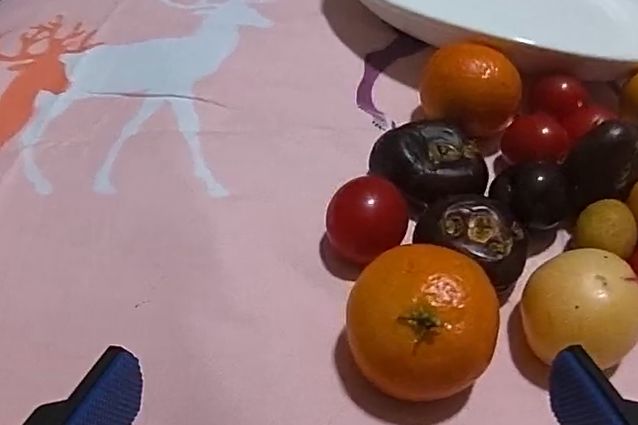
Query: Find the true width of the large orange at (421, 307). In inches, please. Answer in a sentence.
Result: The large orange at (421, 307) is roughly 1.7 in across.
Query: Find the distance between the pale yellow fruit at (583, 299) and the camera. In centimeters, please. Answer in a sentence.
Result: The depth of the pale yellow fruit at (583, 299) is 13.6 cm.
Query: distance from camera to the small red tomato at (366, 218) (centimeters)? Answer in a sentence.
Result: The small red tomato at (366, 218) lies at roughly 16.8 cm from the camera.
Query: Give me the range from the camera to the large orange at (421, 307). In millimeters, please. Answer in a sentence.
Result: From the viewpoint of this photo, the large orange at (421, 307) is 127 mm away.
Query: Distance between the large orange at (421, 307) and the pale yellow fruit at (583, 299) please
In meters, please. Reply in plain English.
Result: Straight-line distance, the large orange at (421, 307) to the pale yellow fruit at (583, 299): 0.052 m.
